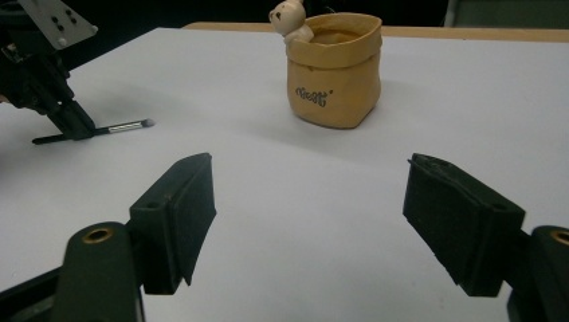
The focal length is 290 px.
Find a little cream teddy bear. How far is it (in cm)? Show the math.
Location: (287, 16)
Endpoints: (275, 27), (304, 18)
Span in pixels = sqrt((304 - 275)^2 + (27 - 18)^2) = 30 px
Actual span ≈ 2.4 cm
Distance = focal length * actual span / span in pixels = 290 * 2.4 / 30 = 23.2 cm
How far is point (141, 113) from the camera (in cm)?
35.2
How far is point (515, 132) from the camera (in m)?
0.220
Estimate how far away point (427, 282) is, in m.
0.150
